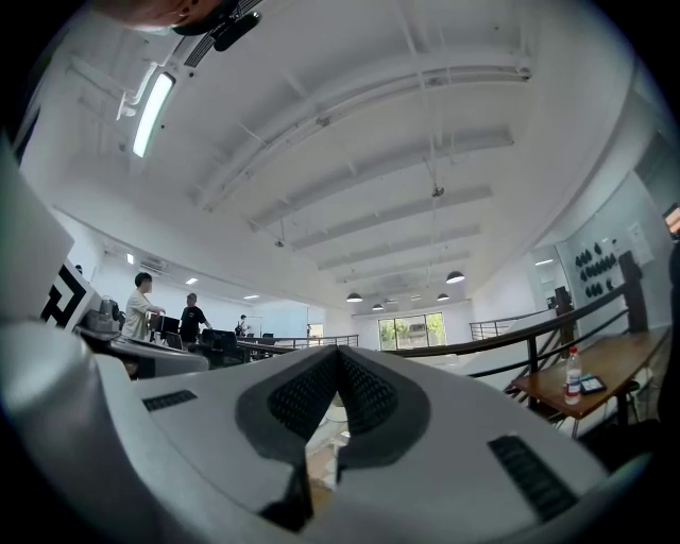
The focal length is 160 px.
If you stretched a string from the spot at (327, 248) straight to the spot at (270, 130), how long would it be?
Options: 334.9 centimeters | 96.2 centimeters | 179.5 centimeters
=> 334.9 centimeters
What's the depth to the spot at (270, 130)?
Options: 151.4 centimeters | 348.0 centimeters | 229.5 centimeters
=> 151.4 centimeters
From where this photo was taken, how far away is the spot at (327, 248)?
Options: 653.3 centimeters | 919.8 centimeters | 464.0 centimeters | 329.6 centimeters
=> 464.0 centimeters
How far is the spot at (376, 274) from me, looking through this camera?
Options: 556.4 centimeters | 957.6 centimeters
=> 556.4 centimeters
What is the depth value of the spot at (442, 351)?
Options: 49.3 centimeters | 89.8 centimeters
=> 89.8 centimeters
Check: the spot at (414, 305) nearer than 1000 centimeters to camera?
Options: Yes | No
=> Yes
